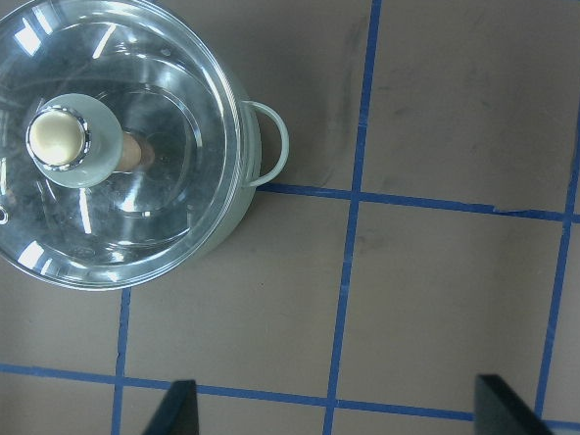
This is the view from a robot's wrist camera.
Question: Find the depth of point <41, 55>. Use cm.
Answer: 39.4 centimetres.

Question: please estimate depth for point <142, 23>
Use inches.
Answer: 14.5 inches or so.

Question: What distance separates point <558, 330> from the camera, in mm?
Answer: 499 millimetres from the camera.

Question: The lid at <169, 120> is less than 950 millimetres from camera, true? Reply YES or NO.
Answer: YES

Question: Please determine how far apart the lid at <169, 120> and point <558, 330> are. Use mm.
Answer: Estimated: 480 millimetres.

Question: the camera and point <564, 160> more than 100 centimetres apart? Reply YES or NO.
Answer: NO

